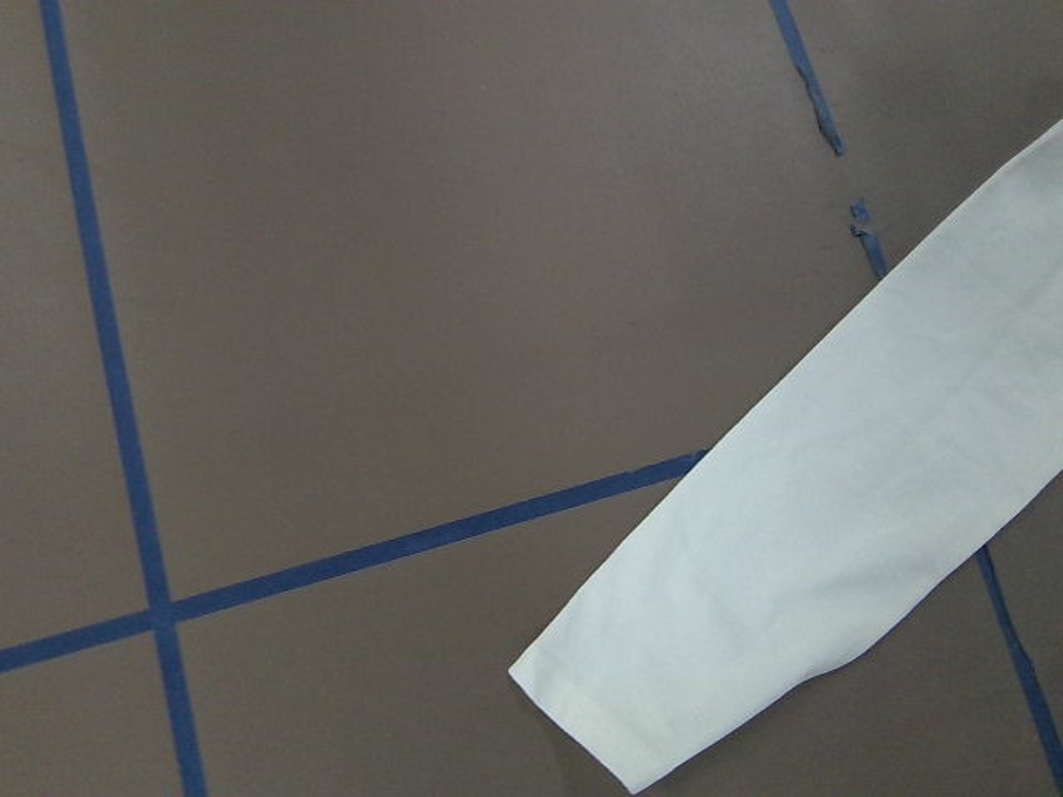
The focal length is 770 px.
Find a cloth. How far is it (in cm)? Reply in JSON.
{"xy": [909, 435], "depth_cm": 40.9}
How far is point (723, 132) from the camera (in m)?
0.435
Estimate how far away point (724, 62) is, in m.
0.444
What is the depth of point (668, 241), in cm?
42.0
